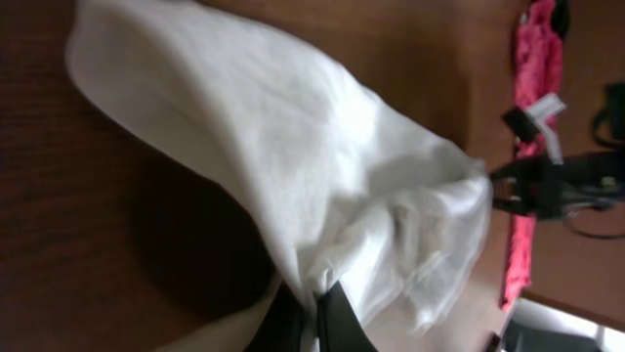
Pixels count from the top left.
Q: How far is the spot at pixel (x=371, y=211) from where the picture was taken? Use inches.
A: 9.5 inches
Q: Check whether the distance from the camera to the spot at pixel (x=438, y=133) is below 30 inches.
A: yes
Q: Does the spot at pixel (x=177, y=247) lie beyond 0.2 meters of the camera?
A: no
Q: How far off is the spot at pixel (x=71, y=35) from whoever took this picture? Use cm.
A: 11.6 centimeters
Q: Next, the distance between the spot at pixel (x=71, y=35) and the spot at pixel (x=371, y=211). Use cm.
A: 19.9 centimeters
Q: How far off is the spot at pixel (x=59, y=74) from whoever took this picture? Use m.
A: 0.115 meters
